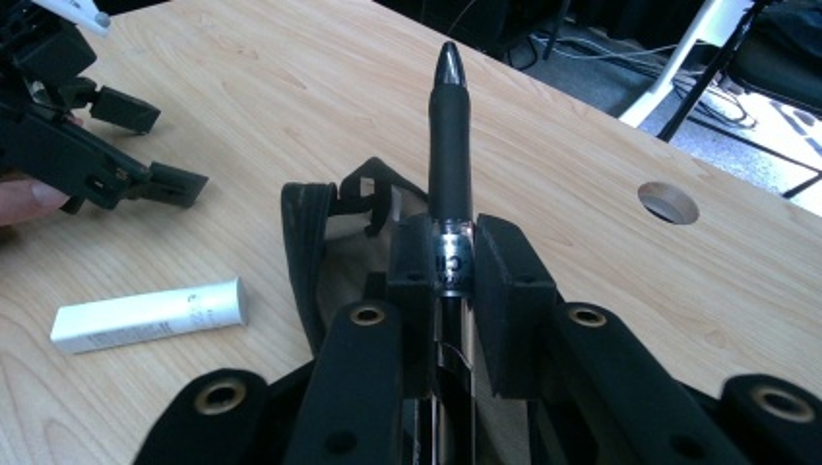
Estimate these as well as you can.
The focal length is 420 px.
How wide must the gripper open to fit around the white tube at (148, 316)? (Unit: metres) Approx. 0.023 m.
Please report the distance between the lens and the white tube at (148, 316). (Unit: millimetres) Approx. 215 mm.
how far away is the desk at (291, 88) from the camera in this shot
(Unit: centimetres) Approx. 39.5 cm.
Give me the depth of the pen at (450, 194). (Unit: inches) Approx. 4.7 in.
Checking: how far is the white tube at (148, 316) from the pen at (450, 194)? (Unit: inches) Approx. 7.2 in.
